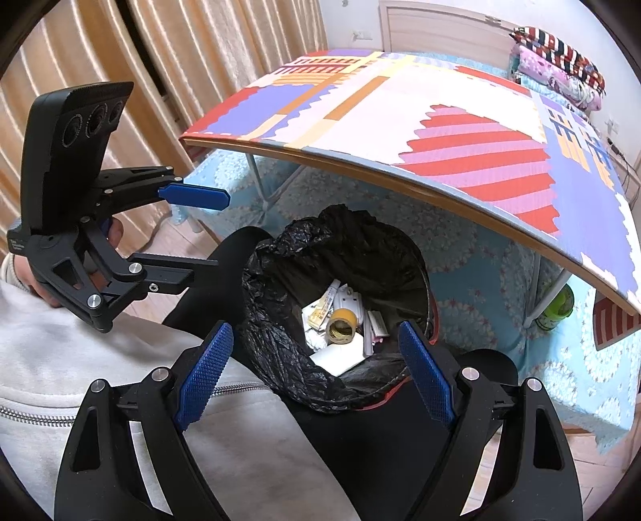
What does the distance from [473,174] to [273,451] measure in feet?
0.871

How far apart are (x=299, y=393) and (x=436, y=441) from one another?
155 millimetres

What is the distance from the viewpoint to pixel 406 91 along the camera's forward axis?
0.820ft

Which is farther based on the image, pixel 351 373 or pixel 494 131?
pixel 351 373

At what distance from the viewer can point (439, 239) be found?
0.390 m

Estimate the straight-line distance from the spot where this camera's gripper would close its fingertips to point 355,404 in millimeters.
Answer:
128

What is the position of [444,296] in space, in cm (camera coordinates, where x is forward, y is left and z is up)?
(35.0, -19.6, -5.2)

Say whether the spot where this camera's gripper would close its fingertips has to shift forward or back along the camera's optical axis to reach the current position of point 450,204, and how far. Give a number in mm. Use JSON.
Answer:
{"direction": "forward", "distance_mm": 36}

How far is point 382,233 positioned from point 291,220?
266mm

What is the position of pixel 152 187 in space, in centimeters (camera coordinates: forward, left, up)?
(15.2, 12.8, 5.8)

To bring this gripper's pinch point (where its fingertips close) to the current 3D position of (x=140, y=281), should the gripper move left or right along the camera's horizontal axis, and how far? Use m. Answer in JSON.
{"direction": "left", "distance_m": 0.086}

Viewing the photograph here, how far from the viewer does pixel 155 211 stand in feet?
3.535

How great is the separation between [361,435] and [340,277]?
0.211m

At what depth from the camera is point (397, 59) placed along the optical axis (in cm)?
33.1

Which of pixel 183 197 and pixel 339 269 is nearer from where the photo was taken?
pixel 183 197

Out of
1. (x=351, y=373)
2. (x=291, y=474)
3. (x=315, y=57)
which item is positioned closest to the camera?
(x=291, y=474)

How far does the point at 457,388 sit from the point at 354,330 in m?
0.258

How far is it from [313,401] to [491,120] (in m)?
0.358

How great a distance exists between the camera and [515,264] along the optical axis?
33.8cm

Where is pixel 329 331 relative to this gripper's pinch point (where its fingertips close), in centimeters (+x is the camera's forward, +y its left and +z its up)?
(20.1, -1.3, -5.7)

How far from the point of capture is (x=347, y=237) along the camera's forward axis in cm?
28.2

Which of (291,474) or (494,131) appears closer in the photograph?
(291,474)

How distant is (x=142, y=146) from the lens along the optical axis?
81.4cm

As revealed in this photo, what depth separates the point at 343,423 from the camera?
20.3 cm

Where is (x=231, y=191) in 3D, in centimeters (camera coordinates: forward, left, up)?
(57.6, 22.1, 18.0)

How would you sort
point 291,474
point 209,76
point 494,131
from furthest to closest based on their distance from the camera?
point 209,76
point 494,131
point 291,474

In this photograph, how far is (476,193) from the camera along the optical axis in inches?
6.08
